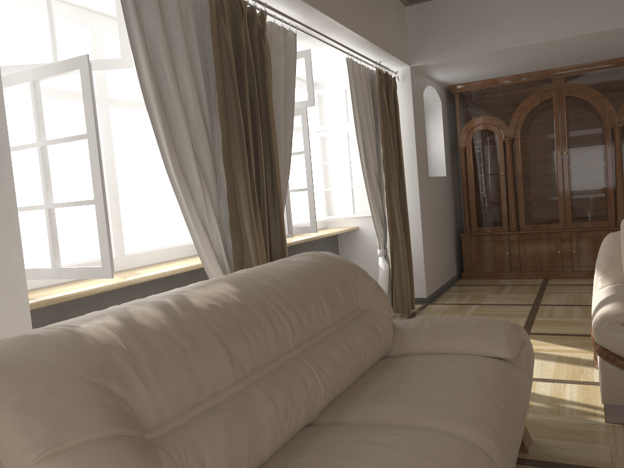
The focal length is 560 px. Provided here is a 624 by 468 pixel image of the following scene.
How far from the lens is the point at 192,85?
2583mm

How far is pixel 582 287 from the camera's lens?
5607mm

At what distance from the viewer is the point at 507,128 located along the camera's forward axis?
632cm

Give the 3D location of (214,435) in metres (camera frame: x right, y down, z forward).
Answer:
(-0.22, 0.46, 1.28)

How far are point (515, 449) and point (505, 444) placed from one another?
0.45 ft

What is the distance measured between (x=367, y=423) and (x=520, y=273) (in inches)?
204

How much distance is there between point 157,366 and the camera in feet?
4.21

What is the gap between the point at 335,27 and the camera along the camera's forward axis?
3.87 meters

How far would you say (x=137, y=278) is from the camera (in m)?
2.90

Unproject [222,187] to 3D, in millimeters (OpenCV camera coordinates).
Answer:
(-460, -241, 2871)

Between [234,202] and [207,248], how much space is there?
0.28 meters

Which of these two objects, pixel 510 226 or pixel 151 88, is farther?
pixel 510 226

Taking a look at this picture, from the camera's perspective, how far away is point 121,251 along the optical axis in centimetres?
328

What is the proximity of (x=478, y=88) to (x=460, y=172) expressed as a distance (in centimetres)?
117

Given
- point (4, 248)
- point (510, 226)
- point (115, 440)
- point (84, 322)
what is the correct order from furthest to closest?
point (510, 226), point (4, 248), point (84, 322), point (115, 440)

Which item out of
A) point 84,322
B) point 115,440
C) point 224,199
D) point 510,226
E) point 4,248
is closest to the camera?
point 115,440

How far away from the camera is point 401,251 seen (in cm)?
490

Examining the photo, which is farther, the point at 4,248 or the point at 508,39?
the point at 508,39

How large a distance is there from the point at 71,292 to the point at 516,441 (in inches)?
78.0

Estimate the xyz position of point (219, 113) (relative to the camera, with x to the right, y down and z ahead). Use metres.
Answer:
(-0.45, -0.58, 2.69)

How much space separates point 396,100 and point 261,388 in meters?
4.10

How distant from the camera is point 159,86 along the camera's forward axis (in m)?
2.46

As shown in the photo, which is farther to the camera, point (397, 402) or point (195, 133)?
point (195, 133)
